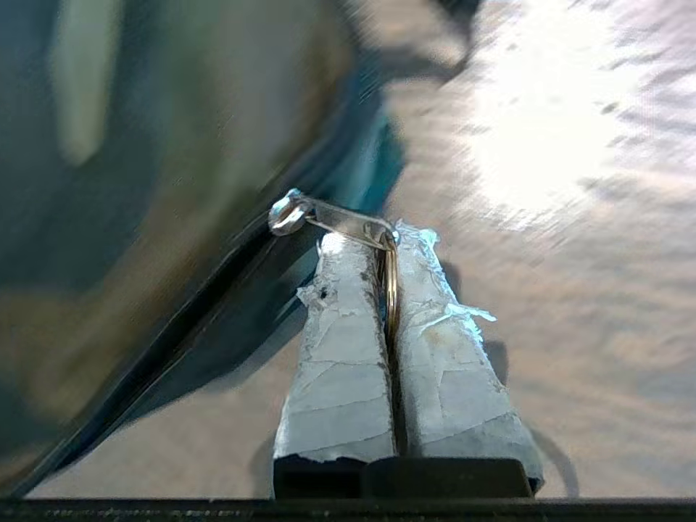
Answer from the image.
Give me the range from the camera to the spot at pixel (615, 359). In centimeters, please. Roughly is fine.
Approximately 25 cm.
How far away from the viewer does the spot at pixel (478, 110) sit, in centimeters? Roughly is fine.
About 26 cm from the camera.
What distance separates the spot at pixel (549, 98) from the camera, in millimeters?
247 mm.
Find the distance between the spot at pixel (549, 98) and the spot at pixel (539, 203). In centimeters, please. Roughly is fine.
It's about 5 cm.
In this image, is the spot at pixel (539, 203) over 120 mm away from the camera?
Yes
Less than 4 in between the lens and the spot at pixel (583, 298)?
No
